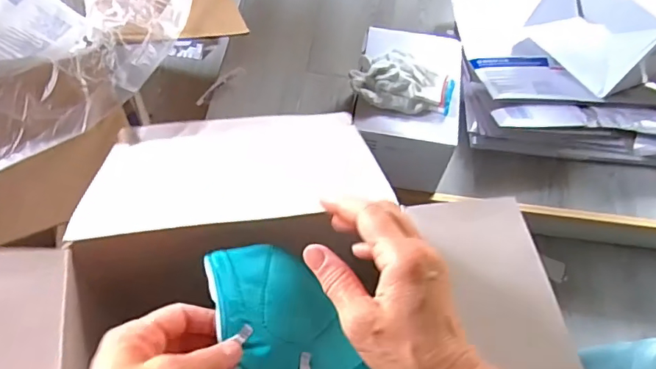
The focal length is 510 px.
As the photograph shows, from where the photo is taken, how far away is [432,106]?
893 millimetres

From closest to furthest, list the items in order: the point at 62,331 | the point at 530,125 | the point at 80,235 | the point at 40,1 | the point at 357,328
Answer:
1. the point at 357,328
2. the point at 62,331
3. the point at 80,235
4. the point at 40,1
5. the point at 530,125

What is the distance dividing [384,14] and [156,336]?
3.474ft

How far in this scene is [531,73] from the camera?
41.62 inches

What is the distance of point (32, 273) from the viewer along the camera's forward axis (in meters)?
0.357

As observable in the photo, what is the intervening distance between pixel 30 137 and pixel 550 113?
0.886 meters

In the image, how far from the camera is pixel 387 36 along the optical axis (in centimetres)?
94.3

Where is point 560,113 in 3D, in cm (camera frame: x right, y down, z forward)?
(45.7, -14.0, 100.2)

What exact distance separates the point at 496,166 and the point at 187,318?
32.43 inches

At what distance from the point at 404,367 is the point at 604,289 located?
0.908 metres

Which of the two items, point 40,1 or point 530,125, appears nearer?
point 40,1

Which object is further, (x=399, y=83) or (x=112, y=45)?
(x=399, y=83)

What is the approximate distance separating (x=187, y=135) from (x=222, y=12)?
27.6 cm

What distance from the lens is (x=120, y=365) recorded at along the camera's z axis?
29.7 cm

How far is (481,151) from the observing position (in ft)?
3.389

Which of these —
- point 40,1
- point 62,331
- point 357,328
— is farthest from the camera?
point 40,1

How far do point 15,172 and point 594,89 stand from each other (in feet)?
3.331

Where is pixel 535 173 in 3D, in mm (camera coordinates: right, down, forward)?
(418, -21, 1025)

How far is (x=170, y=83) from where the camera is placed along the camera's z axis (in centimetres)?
126.6

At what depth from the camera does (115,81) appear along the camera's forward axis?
0.627m

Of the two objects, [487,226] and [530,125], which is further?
[530,125]

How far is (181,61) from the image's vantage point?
4.284 ft

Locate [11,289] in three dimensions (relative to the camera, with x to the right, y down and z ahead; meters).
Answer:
(-0.217, 0.072, 0.349)
